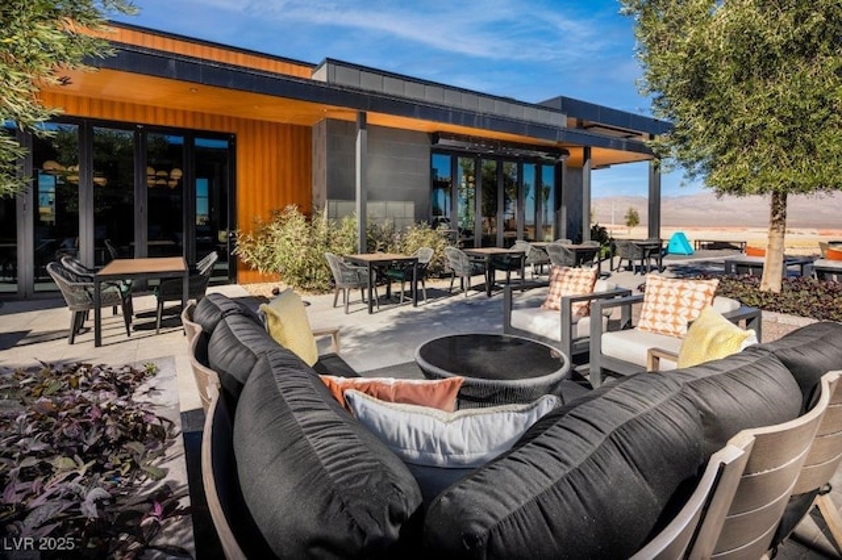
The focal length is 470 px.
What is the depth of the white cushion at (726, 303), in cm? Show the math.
Opposite edges: (712, 302), (739, 308)
Physical span ≈ 21.5 cm
Span in pixels = √((739 − 712)² + (308 − 302)²) = 28 px
Depth = focal length × physical span / span in pixels = 470 × 21.5 / 28 = 360.9 cm
